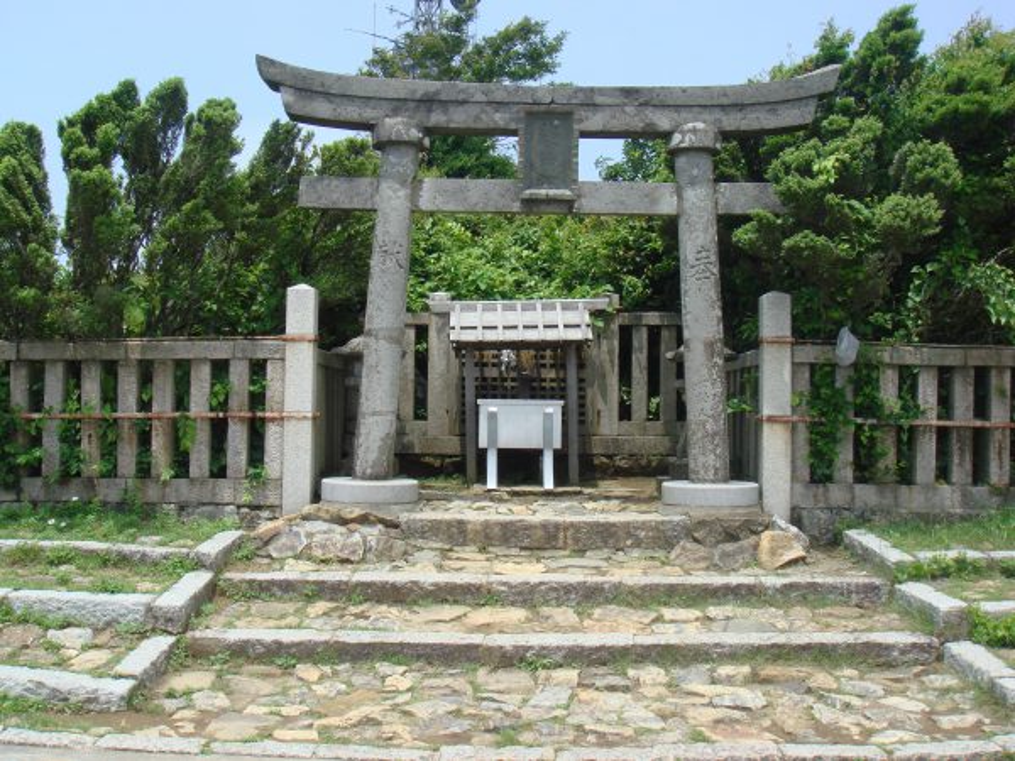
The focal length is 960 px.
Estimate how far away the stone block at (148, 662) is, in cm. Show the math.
Edge pixels: (125, 678), (174, 636)
Physical span ≈ 38.2 cm
Span in the image = sqrt((174 - 125)^2 + (678 - 636)^2) = 65 px
Distance = focal length * physical span / span in the image = 960 * 38.2 / 65 = 564.2 cm
